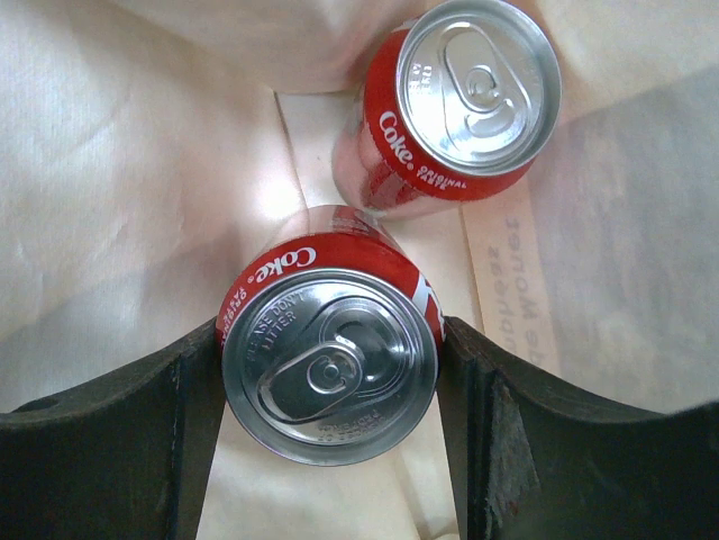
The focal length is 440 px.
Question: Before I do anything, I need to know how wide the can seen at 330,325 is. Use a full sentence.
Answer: The width across the can seen at 330,325 works out to 6.0 cm.

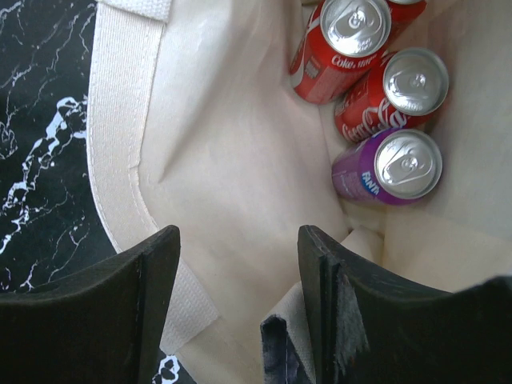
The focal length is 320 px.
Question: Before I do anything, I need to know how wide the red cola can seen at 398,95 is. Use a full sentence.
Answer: The width across the red cola can seen at 398,95 works out to 5.9 cm.

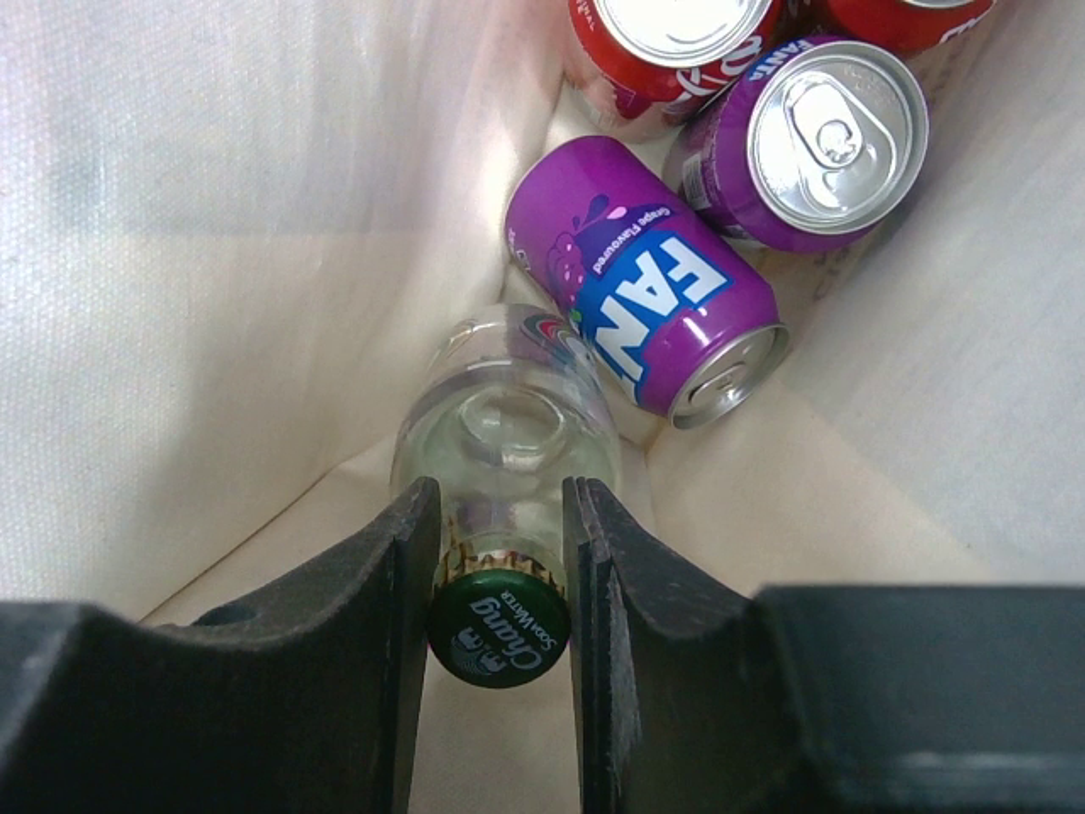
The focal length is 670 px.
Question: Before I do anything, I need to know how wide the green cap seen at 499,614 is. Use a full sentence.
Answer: The width across the green cap seen at 499,614 works out to 2.5 cm.

